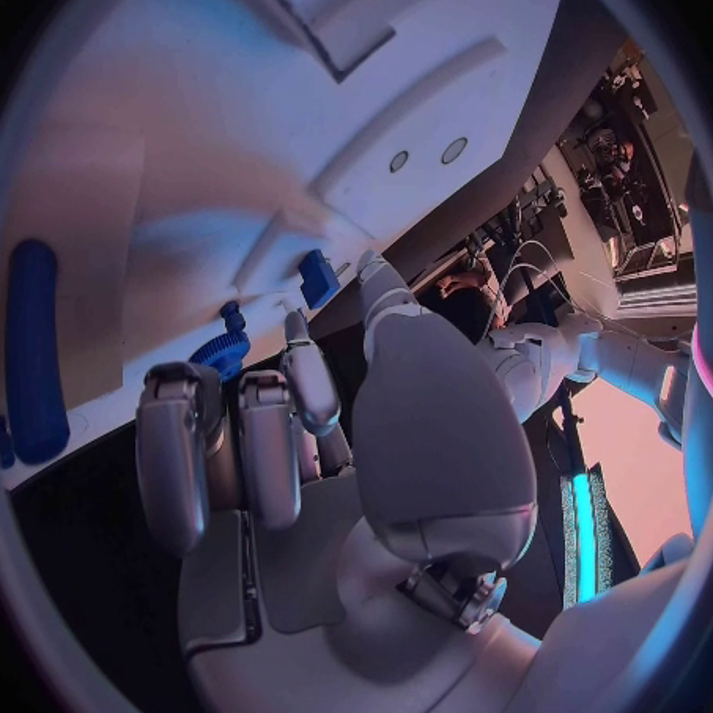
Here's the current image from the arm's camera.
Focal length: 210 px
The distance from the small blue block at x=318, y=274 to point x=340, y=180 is 5.0 centimetres.
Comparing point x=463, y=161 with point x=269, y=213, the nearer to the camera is point x=269, y=213.
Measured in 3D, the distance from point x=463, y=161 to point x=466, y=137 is 3.3 centimetres.
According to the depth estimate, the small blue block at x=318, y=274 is 12.6 centimetres from the camera.
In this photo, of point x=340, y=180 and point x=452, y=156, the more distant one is point x=452, y=156.
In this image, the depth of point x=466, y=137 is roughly 9.7 centimetres.
